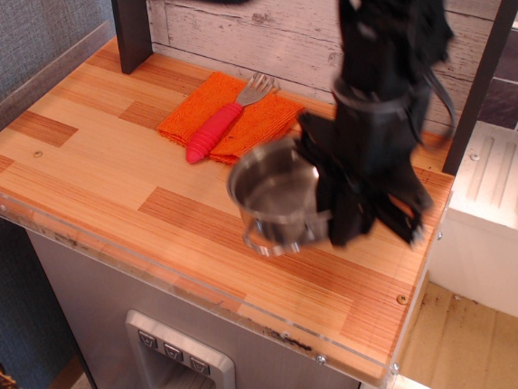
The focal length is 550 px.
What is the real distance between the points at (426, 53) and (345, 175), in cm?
9.1
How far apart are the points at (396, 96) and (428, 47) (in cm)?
2.8
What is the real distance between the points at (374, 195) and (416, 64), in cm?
8.3
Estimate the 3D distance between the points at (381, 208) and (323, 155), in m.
0.054
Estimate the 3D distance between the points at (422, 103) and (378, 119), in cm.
3.3
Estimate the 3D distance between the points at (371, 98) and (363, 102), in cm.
0.6
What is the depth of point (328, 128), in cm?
33.2
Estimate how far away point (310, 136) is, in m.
0.356
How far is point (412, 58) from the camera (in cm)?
25.5
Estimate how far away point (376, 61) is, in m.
0.263
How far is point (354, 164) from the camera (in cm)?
30.2
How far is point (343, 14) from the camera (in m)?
0.272
